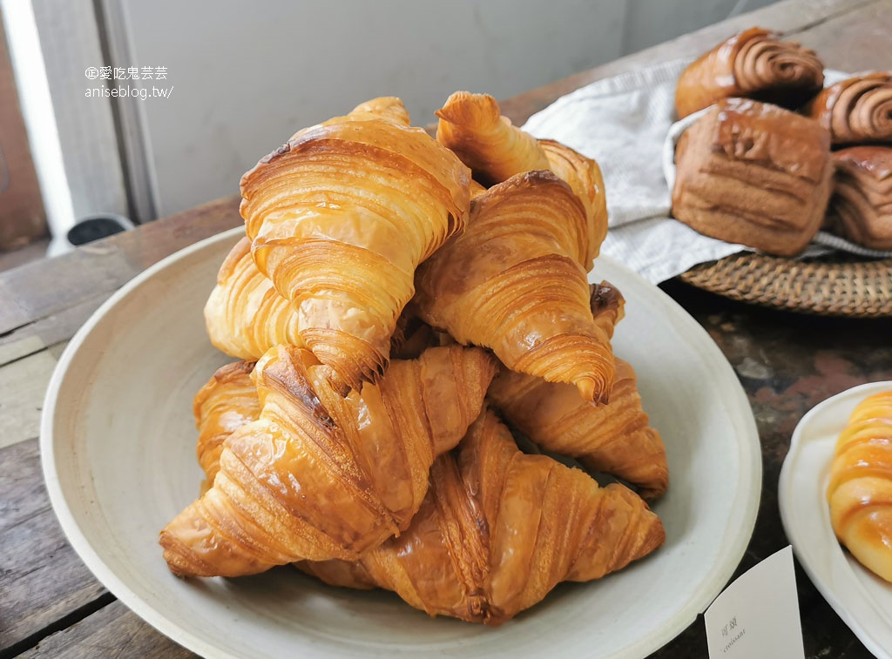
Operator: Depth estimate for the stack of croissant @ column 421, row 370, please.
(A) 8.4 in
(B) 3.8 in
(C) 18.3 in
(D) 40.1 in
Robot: (C) 18.3 in
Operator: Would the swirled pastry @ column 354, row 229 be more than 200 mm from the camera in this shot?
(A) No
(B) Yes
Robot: (B) Yes
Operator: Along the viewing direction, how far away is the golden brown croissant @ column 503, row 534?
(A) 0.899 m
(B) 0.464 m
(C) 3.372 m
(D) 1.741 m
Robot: (B) 0.464 m
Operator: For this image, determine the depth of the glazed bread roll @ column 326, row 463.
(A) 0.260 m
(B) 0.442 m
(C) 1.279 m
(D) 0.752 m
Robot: (B) 0.442 m
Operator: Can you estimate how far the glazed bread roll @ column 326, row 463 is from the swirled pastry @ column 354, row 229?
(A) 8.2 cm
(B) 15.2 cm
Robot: (A) 8.2 cm
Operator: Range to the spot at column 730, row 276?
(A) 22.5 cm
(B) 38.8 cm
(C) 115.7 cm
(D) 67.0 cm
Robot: (D) 67.0 cm
